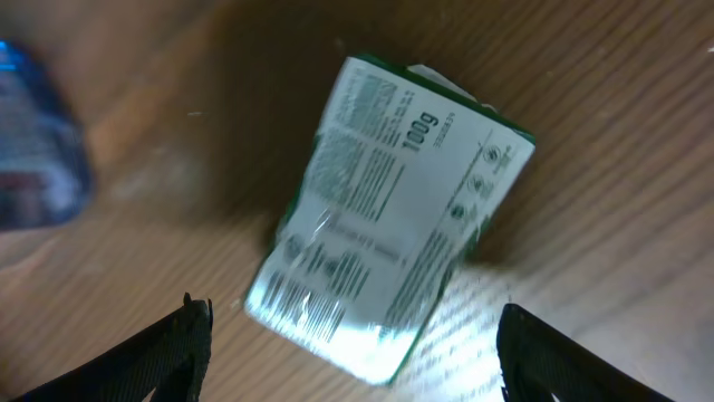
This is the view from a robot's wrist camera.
[request] Which one is deeper in the image, the spot at 389,189 or the spot at 232,41?
a: the spot at 389,189 b: the spot at 232,41
[reply] b: the spot at 232,41
[request] Which one is deeper in the image, the spot at 140,238 or the spot at 354,202?
a: the spot at 354,202 b: the spot at 140,238
[reply] b: the spot at 140,238
[request] Which one is deeper in the image, the spot at 175,303 or the spot at 481,321?
a: the spot at 481,321 b: the spot at 175,303
[reply] b: the spot at 175,303
[request] Compute the depth of the spot at 134,22 in camera coordinates.
a: 5.4 inches b: 7.6 inches
[reply] a: 5.4 inches
[request] How much is the distance from the spot at 140,238 to the spot at 232,41?
a: 2.3 inches b: 1.5 inches c: 1.0 inches d: 3.5 inches
[reply] d: 3.5 inches
[request] Please compute the straight-line distance between the spot at 175,303 and the spot at 481,321.
a: 8.7 inches b: 15.6 inches c: 2.7 inches d: 4.8 inches
[reply] d: 4.8 inches
